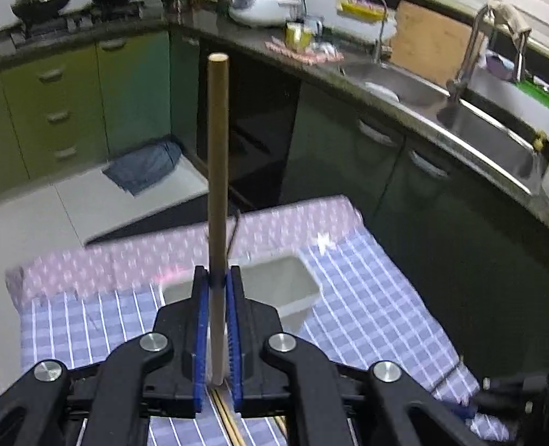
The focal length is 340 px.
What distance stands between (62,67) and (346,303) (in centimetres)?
150.9

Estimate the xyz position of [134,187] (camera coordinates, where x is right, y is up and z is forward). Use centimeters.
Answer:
(-74.0, 18.4, 167.2)

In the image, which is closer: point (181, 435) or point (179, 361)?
point (179, 361)

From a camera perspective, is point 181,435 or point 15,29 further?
point 15,29

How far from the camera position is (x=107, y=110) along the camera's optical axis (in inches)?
59.63

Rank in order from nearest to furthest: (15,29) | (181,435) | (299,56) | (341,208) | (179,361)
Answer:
1. (179,361)
2. (181,435)
3. (341,208)
4. (299,56)
5. (15,29)

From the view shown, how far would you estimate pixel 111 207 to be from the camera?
1.548 m

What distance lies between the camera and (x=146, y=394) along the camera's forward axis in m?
0.064

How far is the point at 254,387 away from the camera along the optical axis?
71mm

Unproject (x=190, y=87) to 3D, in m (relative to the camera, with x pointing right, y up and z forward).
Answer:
(-0.405, 0.679, 1.550)

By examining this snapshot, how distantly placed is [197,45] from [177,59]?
0.730 ft

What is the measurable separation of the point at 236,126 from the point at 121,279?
1.094 metres

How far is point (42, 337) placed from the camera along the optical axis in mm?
362

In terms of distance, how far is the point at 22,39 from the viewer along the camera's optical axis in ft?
3.575

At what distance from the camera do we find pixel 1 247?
121.0 centimetres

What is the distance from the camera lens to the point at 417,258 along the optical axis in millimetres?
988

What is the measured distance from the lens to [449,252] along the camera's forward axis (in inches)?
34.98

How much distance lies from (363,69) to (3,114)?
5.109ft

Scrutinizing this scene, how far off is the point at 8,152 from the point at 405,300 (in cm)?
172.1

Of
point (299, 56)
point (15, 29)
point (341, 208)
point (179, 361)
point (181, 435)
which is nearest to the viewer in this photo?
point (179, 361)

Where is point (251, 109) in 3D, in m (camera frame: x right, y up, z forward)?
(-0.084, 0.455, 1.298)

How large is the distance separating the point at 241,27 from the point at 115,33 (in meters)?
0.601

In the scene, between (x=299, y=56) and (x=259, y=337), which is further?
(x=299, y=56)
